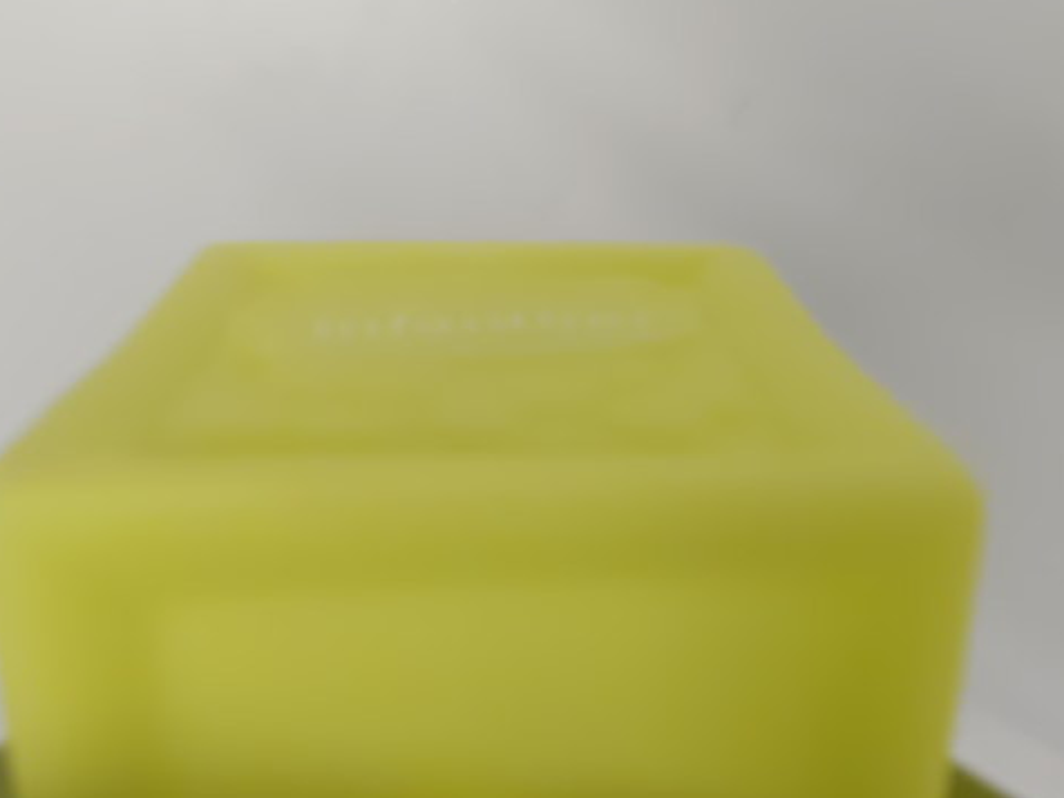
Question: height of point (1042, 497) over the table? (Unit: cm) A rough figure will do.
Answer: 0 centimeters

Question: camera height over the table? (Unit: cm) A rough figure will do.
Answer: 28 centimeters

